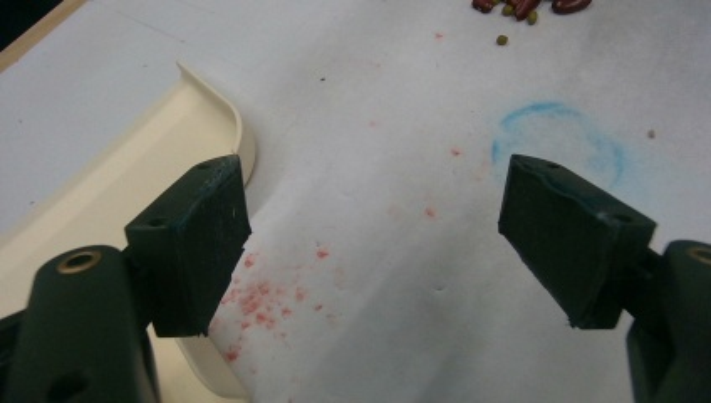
(1) What depth does the camera see the dustpan at (x=108, y=183) at (millimetres)?
Solution: 198 mm
(2) Tell me the distance from the camera to the spot at pixel (x=238, y=195). Answer in millimetres.
Solution: 102 mm
(3) At what distance from the camera does the spot at pixel (x=446, y=120) appear (millimetres)?
Solution: 160 mm
